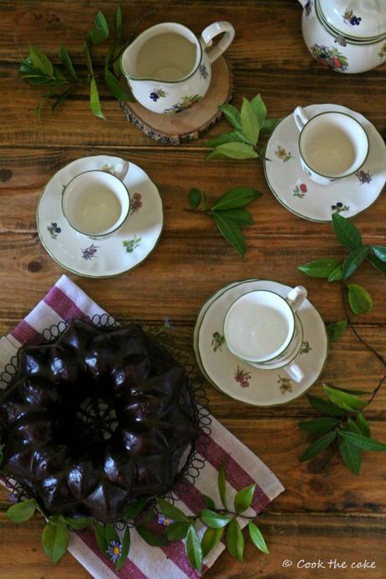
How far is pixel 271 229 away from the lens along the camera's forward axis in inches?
39.6

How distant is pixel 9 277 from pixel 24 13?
1.27 feet

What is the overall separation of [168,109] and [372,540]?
656 mm

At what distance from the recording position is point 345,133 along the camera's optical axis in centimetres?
96

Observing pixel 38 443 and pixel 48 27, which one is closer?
pixel 38 443

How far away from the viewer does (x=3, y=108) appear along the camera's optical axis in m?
1.02

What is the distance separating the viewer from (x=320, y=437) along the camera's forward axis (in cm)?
95

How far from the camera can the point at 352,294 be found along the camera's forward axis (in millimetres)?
978

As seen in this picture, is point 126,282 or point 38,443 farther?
point 126,282

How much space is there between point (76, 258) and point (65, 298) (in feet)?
0.19

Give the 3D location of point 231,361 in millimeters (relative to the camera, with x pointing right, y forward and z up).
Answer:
(52, 957, -97)

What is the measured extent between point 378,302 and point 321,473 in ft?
0.83

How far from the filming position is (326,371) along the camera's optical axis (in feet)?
3.23

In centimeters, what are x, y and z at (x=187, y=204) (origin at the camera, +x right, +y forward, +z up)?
(-1, 101, 12)

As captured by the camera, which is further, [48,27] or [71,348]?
[48,27]

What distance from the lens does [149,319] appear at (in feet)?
3.26

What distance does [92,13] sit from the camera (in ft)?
3.38

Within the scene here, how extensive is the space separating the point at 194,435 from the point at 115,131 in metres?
0.45

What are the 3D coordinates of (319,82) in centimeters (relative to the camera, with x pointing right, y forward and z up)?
(18, 103, 30)

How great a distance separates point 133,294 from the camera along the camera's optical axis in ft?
3.26

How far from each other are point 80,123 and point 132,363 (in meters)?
0.38
